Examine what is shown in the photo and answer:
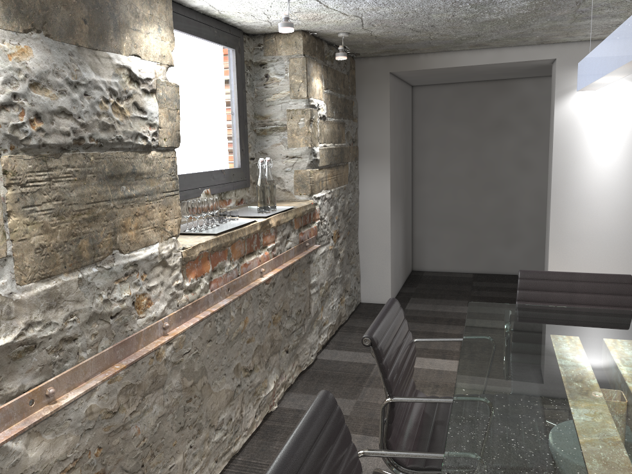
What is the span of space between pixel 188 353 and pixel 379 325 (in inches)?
31.4

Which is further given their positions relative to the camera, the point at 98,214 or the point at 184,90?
the point at 184,90

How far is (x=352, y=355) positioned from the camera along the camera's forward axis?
391 centimetres

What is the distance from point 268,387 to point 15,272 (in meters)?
1.82

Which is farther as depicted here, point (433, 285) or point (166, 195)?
point (433, 285)

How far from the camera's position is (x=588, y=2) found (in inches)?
121

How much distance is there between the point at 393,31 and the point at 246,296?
2.06 metres

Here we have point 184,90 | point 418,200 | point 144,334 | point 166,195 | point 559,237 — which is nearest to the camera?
point 144,334

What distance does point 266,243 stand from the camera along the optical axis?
2.97 meters

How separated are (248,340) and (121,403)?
1000 millimetres

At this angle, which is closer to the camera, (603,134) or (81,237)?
(81,237)

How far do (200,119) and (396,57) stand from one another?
227 centimetres

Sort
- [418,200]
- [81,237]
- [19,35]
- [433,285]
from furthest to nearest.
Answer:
[418,200], [433,285], [81,237], [19,35]

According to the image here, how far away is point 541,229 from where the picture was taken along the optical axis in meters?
5.92

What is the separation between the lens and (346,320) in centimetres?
467

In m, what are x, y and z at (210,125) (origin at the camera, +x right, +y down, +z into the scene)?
(-0.60, -0.63, 3.21)

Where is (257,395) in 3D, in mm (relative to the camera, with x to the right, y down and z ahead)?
(-300, 812, 2907)

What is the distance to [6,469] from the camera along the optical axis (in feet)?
4.62

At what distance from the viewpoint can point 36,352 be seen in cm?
149

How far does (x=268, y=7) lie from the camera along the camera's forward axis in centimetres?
295

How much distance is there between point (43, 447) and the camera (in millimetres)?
1550

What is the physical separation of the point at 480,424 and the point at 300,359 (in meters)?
2.15

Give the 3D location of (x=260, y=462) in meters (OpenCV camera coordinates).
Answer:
(-0.26, 1.04, 2.63)
